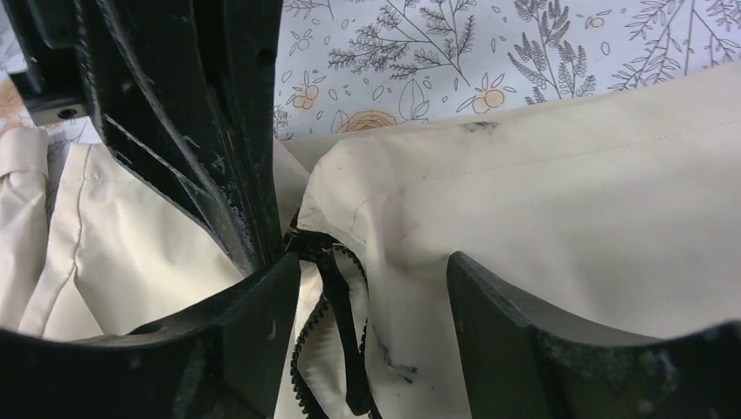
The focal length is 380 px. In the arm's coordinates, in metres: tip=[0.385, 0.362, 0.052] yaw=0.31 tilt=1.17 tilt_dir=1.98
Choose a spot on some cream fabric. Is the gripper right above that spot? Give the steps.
Cream fabric: pixel (582, 192)
Going straight down, the gripper lands at: (372, 260)
Offset right in the picture ≈ 0.087 m
Offset up in the picture ≈ 0.030 m
Picture right, in the arm's axes = (cos(yaw), sin(yaw)) = (cos(0.31), sin(0.31)) = (0.952, 0.305)
Picture up, in the arm's axes = (-sin(yaw), cos(yaw)) = (-0.305, 0.952)
Move = offset right · picture right + offset up · picture up = 0.087 · (0.952, 0.305) + 0.030 · (-0.305, 0.952) = (0.074, 0.055) m
Goal = tip + move = (0.385, 0.362) + (0.074, 0.055) = (0.459, 0.417) m
Distance to move = √(0.074² + 0.055²) = 0.092 m
Lined up (within 0.02 m)? 0.092 ≥ 0.02, so no
